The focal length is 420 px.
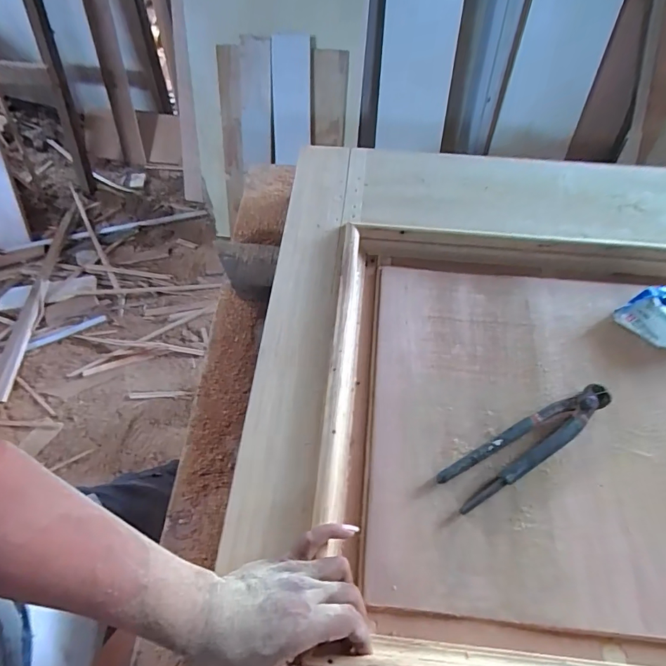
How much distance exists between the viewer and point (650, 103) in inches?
54.12

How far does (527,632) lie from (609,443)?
0.219 m

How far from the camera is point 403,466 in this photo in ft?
1.527

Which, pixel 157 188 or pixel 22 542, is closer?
pixel 22 542

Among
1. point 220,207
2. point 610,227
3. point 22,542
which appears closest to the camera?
point 22,542

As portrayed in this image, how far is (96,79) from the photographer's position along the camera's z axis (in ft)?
6.537

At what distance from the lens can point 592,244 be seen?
58.0 cm

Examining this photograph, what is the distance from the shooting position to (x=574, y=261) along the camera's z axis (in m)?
0.589

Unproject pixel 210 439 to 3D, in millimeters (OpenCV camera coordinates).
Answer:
(-162, 141, 556)

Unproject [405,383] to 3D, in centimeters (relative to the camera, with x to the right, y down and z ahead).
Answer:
(8.9, 6.2, 51.6)

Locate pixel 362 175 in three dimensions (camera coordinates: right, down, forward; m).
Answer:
(0.046, -0.244, 0.655)

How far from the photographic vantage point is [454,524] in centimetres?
43.8

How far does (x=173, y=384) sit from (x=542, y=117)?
63.06 inches

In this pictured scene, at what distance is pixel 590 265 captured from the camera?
23.24 inches

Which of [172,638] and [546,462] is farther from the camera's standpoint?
[546,462]

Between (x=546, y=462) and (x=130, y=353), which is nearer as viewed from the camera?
(x=546, y=462)

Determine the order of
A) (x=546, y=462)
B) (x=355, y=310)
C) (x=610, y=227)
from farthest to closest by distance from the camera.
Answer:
(x=610, y=227), (x=355, y=310), (x=546, y=462)

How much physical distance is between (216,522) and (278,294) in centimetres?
29.7

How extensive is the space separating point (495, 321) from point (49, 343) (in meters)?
1.596

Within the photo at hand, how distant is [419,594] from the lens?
16.12 inches

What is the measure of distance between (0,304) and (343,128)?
146.7 cm

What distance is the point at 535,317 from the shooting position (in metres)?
0.554

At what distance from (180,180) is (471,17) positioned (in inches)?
50.60
